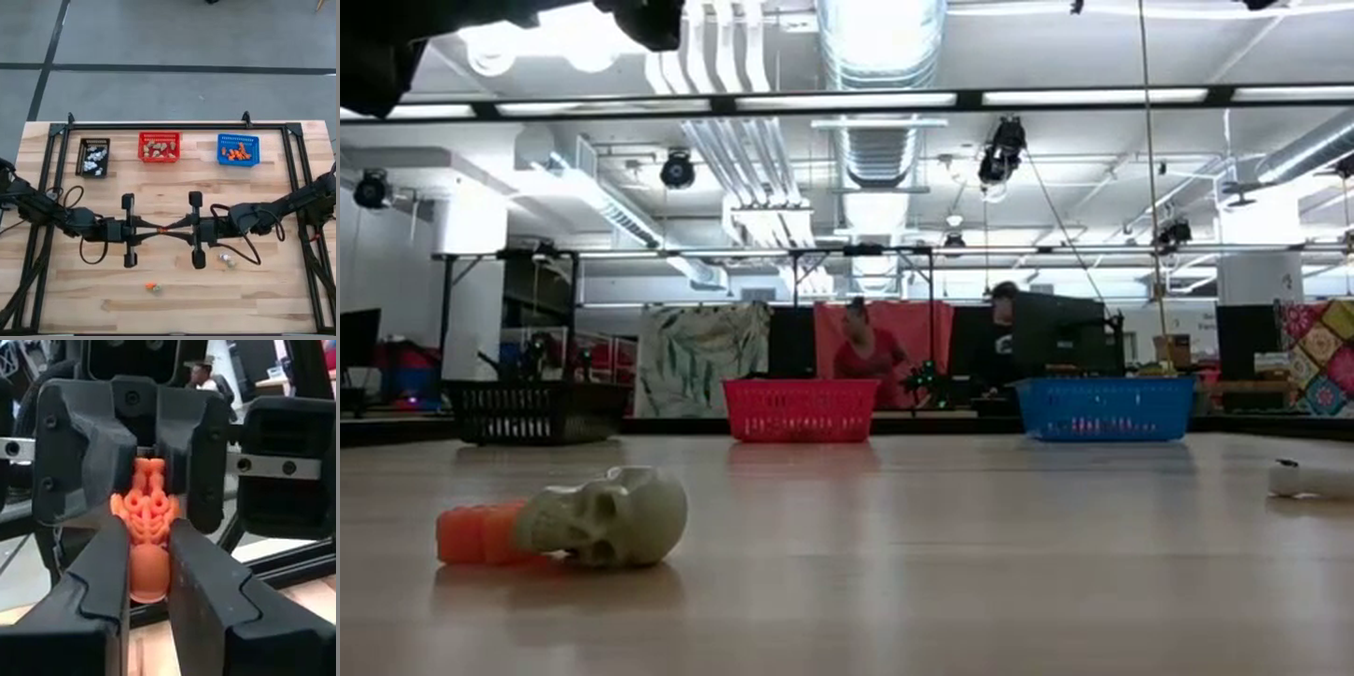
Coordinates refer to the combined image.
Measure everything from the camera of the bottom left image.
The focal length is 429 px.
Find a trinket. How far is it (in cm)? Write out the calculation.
Position in the image: (144, 534)
Edge pixels: (134, 461), (165, 597)
Apparent size = sqrt((165 - 134)^2 + (597 - 461)^2) = 139 px
True size: about 3.5 cm
Depth = focal length * true size / apparent size = 429 * 3.5 / 139 = 10.8 cm
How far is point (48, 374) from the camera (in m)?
0.25
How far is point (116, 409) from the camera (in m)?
0.19
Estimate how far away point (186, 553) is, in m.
0.09
